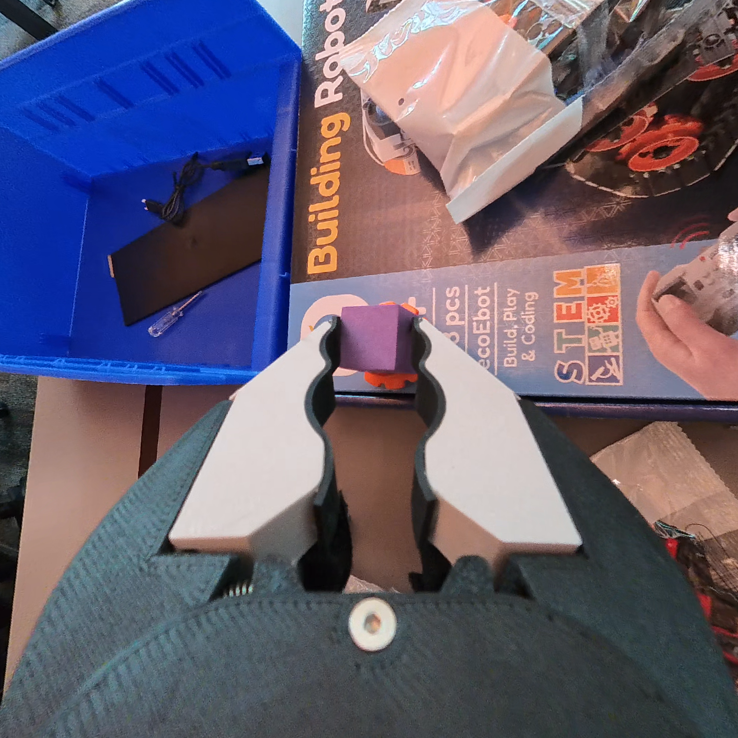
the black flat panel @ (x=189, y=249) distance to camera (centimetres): 31.5
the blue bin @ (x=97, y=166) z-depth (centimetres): 36.1
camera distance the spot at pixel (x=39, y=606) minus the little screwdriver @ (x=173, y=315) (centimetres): 5.0
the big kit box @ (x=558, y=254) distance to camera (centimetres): 15.5
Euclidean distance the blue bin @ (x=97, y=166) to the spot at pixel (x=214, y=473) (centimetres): 42.4
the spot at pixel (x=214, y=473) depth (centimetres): 7.5
